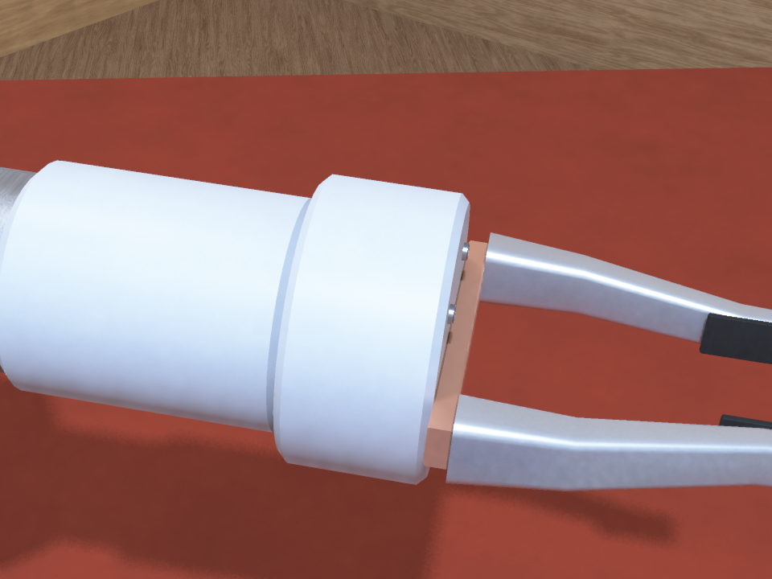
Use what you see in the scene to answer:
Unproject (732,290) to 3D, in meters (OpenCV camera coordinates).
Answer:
(0.201, 0.001, 0.737)

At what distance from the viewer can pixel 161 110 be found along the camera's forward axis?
932 millimetres

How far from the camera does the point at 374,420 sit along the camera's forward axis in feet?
1.00

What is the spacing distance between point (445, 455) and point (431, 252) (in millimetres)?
49

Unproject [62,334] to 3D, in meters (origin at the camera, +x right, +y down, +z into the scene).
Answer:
(-0.081, 0.011, 0.316)

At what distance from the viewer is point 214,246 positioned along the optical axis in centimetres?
31.4

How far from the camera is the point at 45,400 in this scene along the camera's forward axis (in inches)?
24.82

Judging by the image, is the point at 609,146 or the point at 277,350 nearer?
the point at 277,350

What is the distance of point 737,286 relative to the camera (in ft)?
2.43

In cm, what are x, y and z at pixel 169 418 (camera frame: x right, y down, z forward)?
(-10.6, 6.3, 62.0)

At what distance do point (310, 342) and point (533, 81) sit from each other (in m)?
0.73

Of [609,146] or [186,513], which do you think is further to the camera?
[609,146]

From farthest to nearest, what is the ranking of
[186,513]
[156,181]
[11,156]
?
[11,156] > [186,513] > [156,181]

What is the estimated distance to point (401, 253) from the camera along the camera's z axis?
0.30 meters

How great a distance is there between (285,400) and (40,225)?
76mm

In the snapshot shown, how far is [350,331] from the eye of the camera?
0.984ft

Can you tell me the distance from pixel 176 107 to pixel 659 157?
353 millimetres

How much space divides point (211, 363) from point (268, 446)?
0.30 meters

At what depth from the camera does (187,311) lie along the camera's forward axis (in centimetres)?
31.1

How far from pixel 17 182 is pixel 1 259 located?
2.7 centimetres

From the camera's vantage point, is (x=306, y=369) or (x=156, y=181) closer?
(x=306, y=369)

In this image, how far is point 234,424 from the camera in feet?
1.09

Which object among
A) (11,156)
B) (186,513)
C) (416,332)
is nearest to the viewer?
(416,332)
